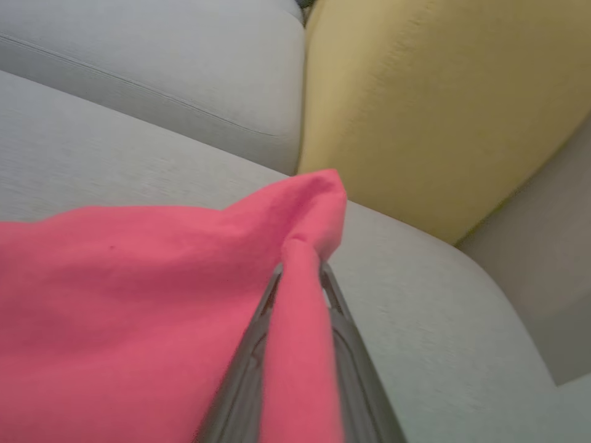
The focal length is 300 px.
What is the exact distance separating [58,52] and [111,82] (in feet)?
0.25

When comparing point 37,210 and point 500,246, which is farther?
point 500,246

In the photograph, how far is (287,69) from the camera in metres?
0.73

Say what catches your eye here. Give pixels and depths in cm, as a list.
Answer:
- yellow cushion [446,111]: 38.6 cm

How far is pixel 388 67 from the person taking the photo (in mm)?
376

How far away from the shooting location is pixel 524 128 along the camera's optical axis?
39.4cm

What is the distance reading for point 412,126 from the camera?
401 millimetres

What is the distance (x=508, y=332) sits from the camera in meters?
0.31

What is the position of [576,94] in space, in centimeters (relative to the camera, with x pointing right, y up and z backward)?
(34.6, 15.7, -36.8)

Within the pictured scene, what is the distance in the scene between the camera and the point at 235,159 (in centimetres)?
33.9

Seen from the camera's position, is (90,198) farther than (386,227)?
No

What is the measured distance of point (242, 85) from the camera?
0.52 metres

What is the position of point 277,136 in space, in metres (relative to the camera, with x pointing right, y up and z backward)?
(-0.029, 0.138, -0.512)

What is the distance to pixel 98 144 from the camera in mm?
250

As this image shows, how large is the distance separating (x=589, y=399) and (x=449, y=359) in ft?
0.79

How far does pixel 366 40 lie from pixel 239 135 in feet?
0.72

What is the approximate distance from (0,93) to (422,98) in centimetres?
42.5

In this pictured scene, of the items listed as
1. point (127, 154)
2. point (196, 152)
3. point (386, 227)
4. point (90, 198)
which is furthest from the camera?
point (386, 227)
